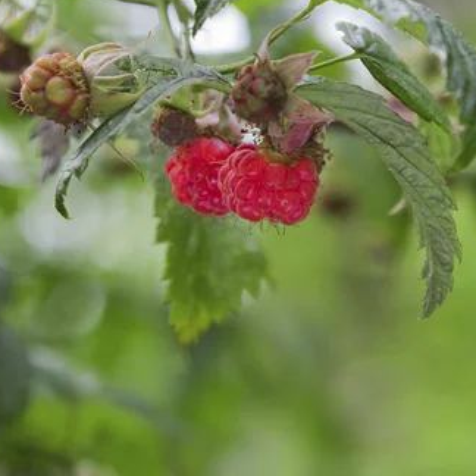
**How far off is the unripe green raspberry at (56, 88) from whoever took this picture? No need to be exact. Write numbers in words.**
Twenty-three centimetres

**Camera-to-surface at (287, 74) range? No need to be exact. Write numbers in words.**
Twenty-three centimetres

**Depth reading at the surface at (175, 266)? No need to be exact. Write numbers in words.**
Twenty-seven centimetres

